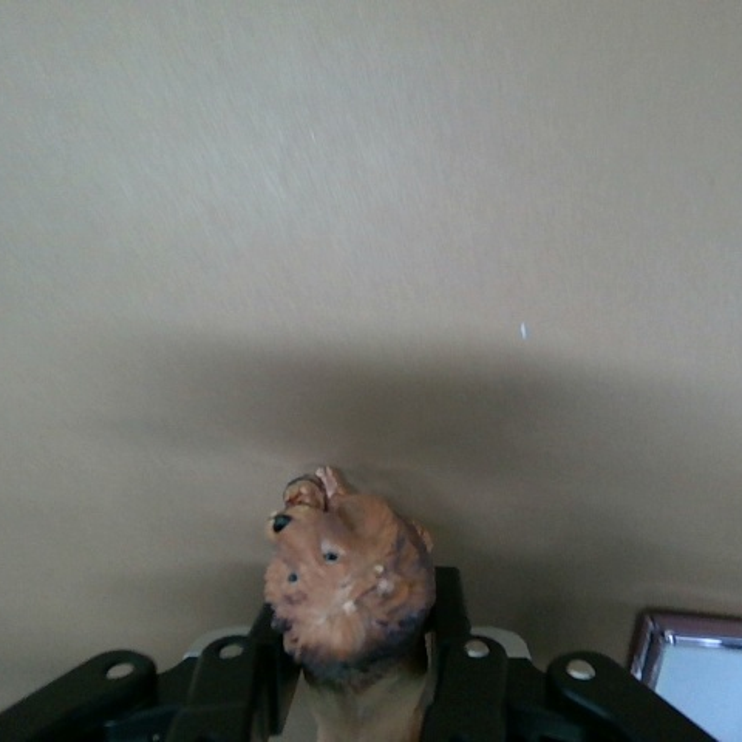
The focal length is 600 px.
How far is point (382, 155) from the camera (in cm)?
17.0
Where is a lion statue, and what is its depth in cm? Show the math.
Position in the image: (347, 575)
Edge pixels: (266, 603), (433, 603)
Apparent size = 433 − 266 = 167 px
Actual size ≈ 3.4 cm
Distance from the camera = focal length × actual size / apparent size = 600 × 3.4 / 167 = 12.2 cm
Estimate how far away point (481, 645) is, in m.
0.118
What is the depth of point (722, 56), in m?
0.169
